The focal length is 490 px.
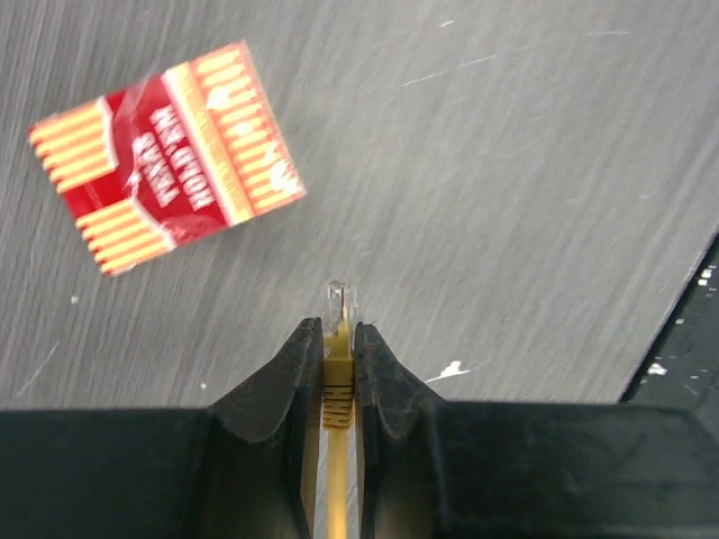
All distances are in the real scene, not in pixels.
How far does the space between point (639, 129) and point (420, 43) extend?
0.374 ft

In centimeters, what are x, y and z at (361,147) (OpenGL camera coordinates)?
(0.1, 5.5, -22.1)

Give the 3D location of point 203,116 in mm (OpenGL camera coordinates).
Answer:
(-61, 60, -189)

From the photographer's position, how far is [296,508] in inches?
2.68

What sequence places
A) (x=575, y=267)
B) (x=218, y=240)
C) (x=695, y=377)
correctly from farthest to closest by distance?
(x=695, y=377) → (x=575, y=267) → (x=218, y=240)

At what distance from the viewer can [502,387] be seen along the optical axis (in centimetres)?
26.2

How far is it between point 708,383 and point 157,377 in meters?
0.298

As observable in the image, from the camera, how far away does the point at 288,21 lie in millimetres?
204

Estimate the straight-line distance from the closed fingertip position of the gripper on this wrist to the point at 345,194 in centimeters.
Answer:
9.3

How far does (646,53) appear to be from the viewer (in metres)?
0.226

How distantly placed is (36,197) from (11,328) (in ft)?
0.212

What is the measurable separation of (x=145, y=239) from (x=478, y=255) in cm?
15.3

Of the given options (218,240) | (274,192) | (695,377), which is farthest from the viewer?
(695,377)

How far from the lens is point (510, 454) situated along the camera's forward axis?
1.26 inches

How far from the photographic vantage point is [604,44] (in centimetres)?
22.3

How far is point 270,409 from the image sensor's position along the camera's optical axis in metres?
0.078

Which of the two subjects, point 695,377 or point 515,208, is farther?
point 695,377

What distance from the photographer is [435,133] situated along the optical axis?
223 millimetres

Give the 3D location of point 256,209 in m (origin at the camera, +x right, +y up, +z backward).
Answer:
(-0.043, 0.025, -0.201)

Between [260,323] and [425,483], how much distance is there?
8.11 inches

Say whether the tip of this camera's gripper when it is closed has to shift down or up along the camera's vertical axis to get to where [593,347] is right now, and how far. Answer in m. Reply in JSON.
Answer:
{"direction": "down", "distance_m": 0.023}

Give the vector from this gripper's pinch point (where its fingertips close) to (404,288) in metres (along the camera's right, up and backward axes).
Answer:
(0.030, 0.010, -0.091)

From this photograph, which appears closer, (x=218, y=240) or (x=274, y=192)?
(x=274, y=192)

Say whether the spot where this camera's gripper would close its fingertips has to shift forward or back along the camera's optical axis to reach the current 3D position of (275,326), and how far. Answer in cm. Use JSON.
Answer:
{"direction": "forward", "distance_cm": 8.8}

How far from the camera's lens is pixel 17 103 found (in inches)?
7.76

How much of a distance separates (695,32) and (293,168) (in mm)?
195

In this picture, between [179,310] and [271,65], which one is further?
[179,310]
